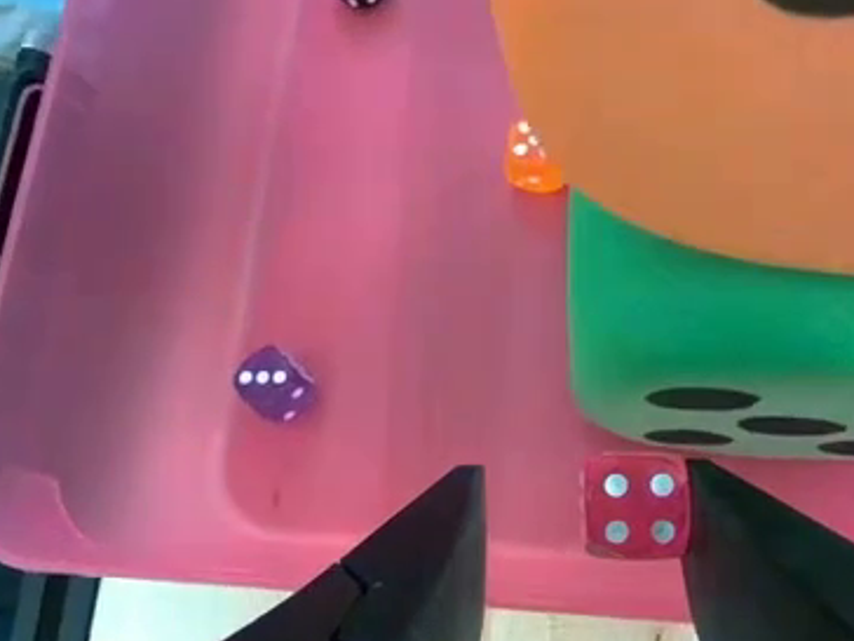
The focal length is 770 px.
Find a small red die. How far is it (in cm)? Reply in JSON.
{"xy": [634, 484], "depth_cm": 10.5}
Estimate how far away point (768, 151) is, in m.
0.068
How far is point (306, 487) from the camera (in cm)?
18.1
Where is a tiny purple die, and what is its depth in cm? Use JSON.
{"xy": [275, 383], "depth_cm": 17.8}
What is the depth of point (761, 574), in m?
0.077
